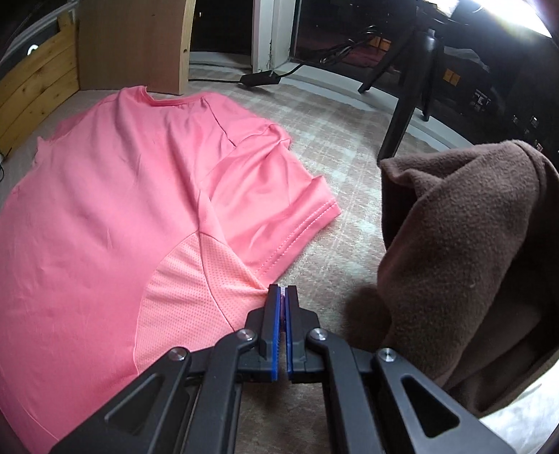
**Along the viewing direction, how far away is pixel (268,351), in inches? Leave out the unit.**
2.7

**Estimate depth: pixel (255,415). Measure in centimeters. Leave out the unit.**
9.6

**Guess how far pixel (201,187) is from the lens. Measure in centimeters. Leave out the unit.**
16.1

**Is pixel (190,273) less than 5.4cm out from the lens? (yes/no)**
No

